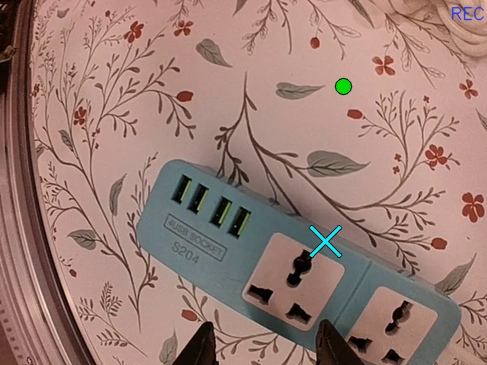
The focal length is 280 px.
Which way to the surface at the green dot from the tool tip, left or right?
Right.
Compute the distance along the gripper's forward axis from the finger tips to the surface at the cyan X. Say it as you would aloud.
Three centimetres.
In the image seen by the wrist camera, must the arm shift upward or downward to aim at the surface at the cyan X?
Up.
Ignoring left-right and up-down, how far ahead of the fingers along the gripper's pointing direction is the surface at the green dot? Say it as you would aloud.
Nine centimetres.
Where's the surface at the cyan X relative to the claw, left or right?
Right.
